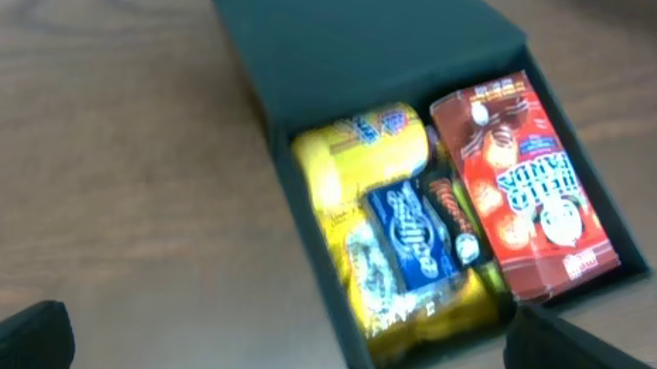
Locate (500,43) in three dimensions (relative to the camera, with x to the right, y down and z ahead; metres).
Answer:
(0.124, -0.103, 0.343)

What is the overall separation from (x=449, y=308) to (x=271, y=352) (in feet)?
0.439

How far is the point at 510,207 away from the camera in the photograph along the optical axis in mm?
311

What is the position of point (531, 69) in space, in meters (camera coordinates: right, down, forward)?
(0.146, -0.083, 0.344)

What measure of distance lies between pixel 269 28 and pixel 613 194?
12.73 inches

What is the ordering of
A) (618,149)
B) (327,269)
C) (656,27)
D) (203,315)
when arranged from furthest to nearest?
1. (656,27)
2. (618,149)
3. (203,315)
4. (327,269)

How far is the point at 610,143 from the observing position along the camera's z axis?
1.398 ft

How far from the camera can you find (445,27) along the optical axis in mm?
361

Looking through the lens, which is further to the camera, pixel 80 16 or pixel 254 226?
pixel 80 16

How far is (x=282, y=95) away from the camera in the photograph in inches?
12.50

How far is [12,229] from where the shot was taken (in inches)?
13.40

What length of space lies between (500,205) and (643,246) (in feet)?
0.582

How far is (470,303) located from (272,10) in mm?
285

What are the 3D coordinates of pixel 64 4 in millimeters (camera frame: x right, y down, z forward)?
(-243, -165, 393)

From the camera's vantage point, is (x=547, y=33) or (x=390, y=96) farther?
(x=547, y=33)

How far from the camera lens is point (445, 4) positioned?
0.381 m

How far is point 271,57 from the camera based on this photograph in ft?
1.129

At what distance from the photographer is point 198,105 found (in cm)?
38.6

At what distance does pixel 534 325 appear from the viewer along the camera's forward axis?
0.297 feet

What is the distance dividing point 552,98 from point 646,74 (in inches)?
7.08

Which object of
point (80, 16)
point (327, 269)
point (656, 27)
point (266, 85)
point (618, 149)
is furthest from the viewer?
point (656, 27)

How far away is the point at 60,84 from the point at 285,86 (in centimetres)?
20.9

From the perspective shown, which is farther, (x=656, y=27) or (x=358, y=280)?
(x=656, y=27)
